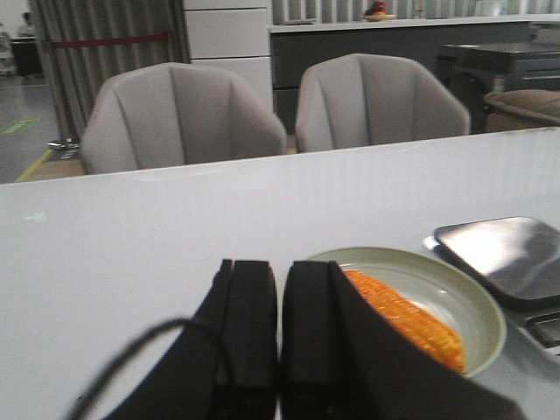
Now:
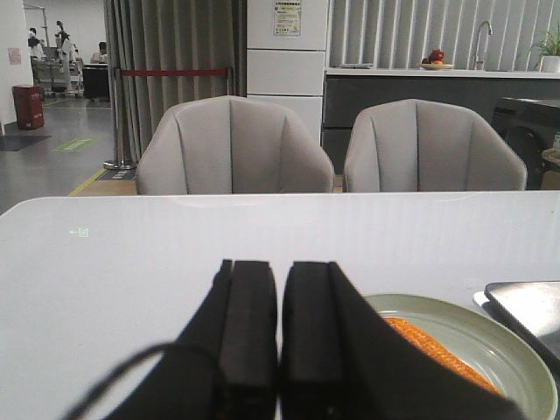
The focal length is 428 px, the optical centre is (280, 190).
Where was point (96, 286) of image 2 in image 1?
[48, 275]
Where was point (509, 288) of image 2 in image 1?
[457, 231]
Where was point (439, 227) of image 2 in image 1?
[390, 179]
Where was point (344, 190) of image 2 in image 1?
[297, 150]
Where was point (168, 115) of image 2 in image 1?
[106, 87]
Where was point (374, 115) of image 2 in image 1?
[319, 72]
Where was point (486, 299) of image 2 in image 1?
[436, 243]
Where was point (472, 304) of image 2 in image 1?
[423, 249]
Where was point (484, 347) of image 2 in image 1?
[435, 288]
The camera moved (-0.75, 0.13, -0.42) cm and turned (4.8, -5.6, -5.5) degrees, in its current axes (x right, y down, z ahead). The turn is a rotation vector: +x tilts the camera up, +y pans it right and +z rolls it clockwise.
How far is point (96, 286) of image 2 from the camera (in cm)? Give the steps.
Match in image 1: (48, 275)
Lens distortion: small
Without the rotation = (48, 275) rotated by (-4.8, 5.6, 5.5) degrees = (88, 288)
Disparity in x = 88 − 96 = -8 px, too small to triangulate
Depth by eye ≈ 52.5 cm
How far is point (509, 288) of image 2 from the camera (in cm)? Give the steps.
Match in image 1: (457, 231)
Lens distortion: small
Without the rotation = (457, 231) rotated by (-4.8, 5.6, 5.5) degrees = (504, 290)
Disparity in x = 504 − 509 = -5 px, too small to triangulate
Depth by eye ≈ 46.5 cm
